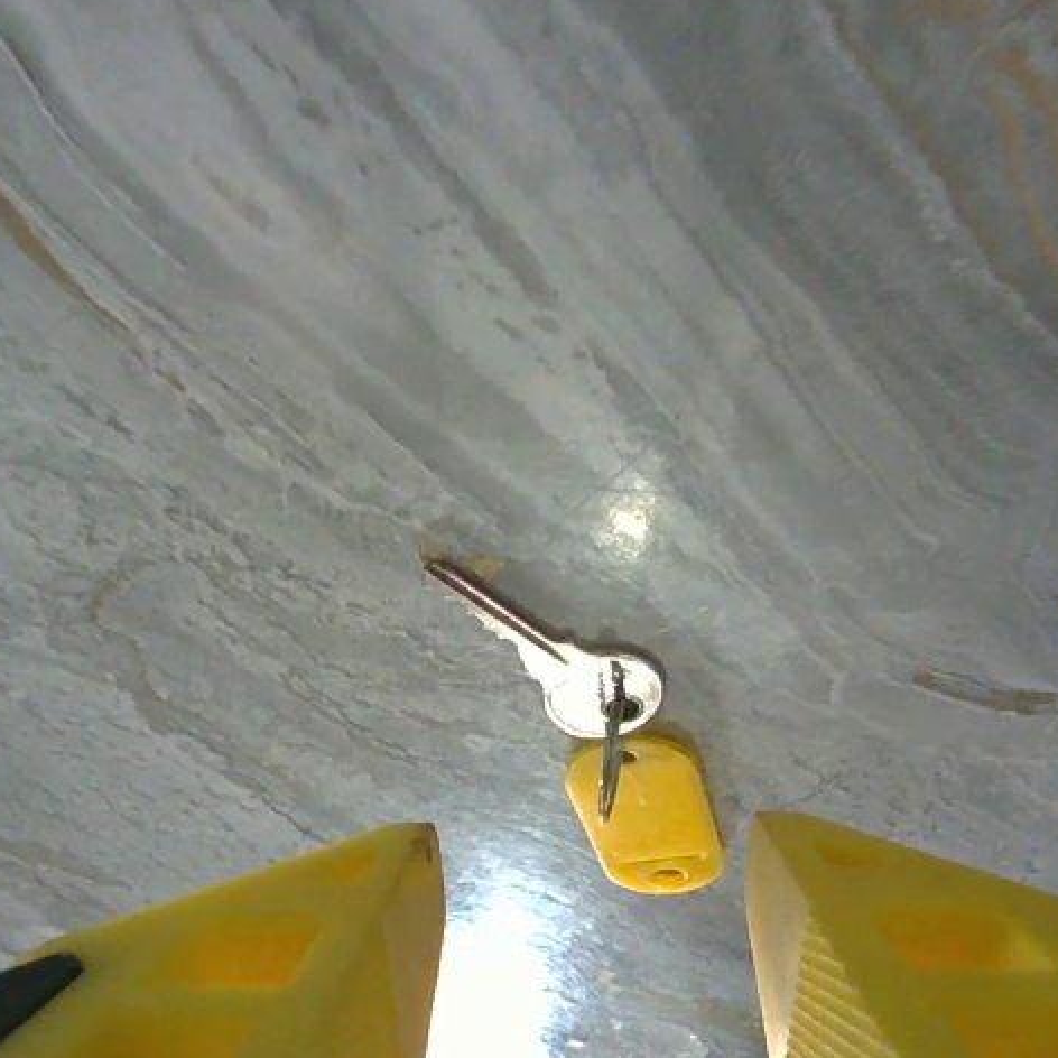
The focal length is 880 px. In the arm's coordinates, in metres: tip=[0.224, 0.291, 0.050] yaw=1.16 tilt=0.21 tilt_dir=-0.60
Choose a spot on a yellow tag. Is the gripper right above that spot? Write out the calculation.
Yellow tag: at (642, 808)
Where the gripper would land: (601, 621)
Gap right in the image ≈ 0.006 m
Gap up in the image ≈ -0.042 m
Image right, in the arm's axes = (cos(yaw), sin(yaw)) = (cos(1.16), sin(1.16)) = (0.399, 0.917)
Image up, in the arm's axes = (-sin(yaw), cos(yaw)) = (-0.917, 0.399)
Move = gap right × image right + gap up × image up = 0.006 × (0.399, 0.917) + (-0.042) × (-0.917, 0.399) = (0.041, -0.011) m
Target = tip + move = (0.224, 0.291) + (0.041, -0.011) = (0.265, 0.280) m
Length of the move = √(0.041² + (-0.011)²) = 0.042 m
Lined up (within 0.02 m)? 0.042 ≥ 0.02, so no
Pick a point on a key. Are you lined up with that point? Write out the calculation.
Key: at (539, 646)
Where the gripper would land: (601, 621)
Gap right in the image ≈ -0.009 m
Gap up in the image ≈ -0.005 m
Image right, in the arm's axes = (cos(yaw), sin(yaw)) = (cos(1.16), sin(1.16)) = (0.399, 0.917)
Image up, in the arm's axes = (-sin(yaw), cos(yaw)) = (-0.917, 0.399)
Move = gap right × image right + gap up × image up = -0.009 × (0.399, 0.917) + (-0.005) × (-0.917, 0.399) = (0.001, -0.010) m
Target = tip + move = (0.224, 0.291) + (0.001, -0.010) = (0.225, 0.281) m
Length of the move = √(0.001² + (-0.010)²) = 0.010 m
Lined up (within 0.02 m)? 0.010 < 0.02, so yes
